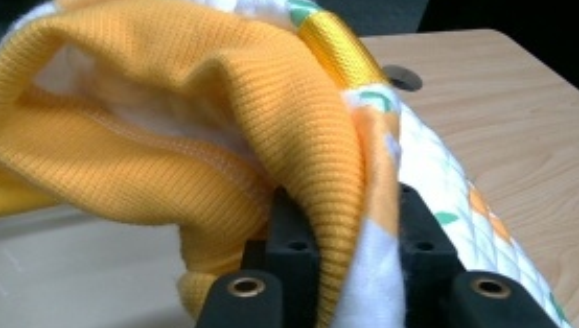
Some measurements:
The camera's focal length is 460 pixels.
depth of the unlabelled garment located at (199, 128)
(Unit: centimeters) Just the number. 11.0
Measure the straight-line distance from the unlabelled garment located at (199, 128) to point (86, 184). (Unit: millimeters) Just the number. 28
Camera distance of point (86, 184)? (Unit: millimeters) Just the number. 102
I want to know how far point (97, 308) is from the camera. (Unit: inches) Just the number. 9.7
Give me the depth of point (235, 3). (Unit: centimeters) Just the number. 11.6
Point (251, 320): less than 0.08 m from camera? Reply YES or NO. YES
